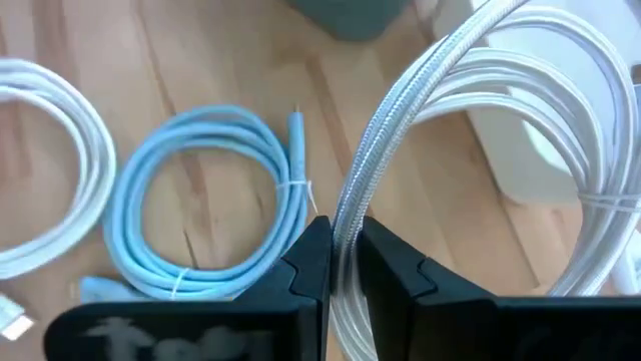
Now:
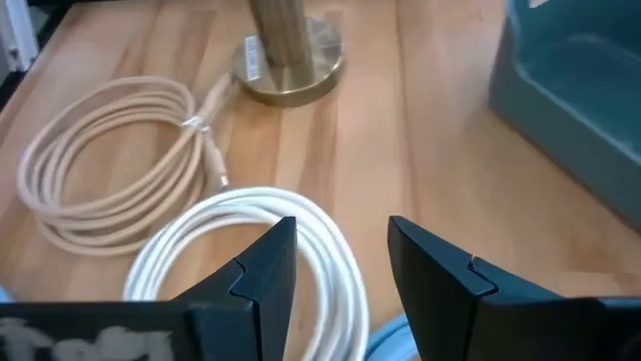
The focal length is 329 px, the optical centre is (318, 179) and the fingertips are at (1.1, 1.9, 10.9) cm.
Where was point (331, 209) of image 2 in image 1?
[76, 80]
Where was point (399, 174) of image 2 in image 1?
[133, 33]
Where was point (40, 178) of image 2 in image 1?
out of view
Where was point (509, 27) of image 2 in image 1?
out of view
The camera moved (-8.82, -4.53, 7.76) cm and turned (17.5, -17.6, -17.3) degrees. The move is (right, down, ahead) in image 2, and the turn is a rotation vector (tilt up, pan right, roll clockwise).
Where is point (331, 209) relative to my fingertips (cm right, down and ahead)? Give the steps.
Same point in image 1: (76, 80)
Lens distortion: small
Corrected for the turn = (76, 80) rotated by (-17.5, 17.6, 17.3) degrees = (232, 148)
Parallax in x = 232 - 331 = -99 px
Pixels from centre = 232 - 318 = -86 px
Depth = (focal length * move right - pixels from centre * move ahead) / parallax = (329 * (-8.82) - (-86) * 7.76) / (-99) = (-2901.78 - (-667.36)) / (-99) = -2234.42 / (-99) = 22.6 cm
Right of the camera = (x - centre x) * depth / focal length = (331 - 318) * 22.6 / 329 = 0.9 cm
Down from the camera = (y - centre y) * depth / focal length = (209 - 179) * 22.6 / 329 = 2.1 cm
From the fingertips = (right, down, depth) - fingertips = (0.9, 2.1, 22.6) - (1.1, 1.9, 10.9) = (-0.2, 0.2, 11.7) cm
Is that point where the fingertips would close? no
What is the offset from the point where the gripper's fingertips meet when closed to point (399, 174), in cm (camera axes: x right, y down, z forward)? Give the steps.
Same point in image 1: (133, 33)
Lens distortion: small
Corrected for the turn = (133, 33) rotated by (-17.5, 17.6, 17.3) degrees = (287, 124)
Parallax in x = 287 - 399 = -112 px
Pixels from centre = 287 - 318 = -31 px
Depth = (focal length * move right - pixels from centre * move ahead) / parallax = (329 * (-8.82) - (-31) * 7.76) / (-112) = (-2901.78 - (-240.56)) / (-112) = -2661.22 / (-112) = 23.8 cm
Right of the camera = (x - centre x) * depth / focal length = (399 - 318) * 23.8 / 329 = 5.9 cm
Down from the camera = (y - centre y) * depth / focal length = (174 - 179) * 23.8 / 329 = -0.4 cm
From the fingertips = (right, down, depth) - fingertips = (5.9, -0.4, 23.8) - (1.1, 1.9, 10.9) = (4.8, -2.3, 12.9) cm
Is that point where the fingertips would close? no
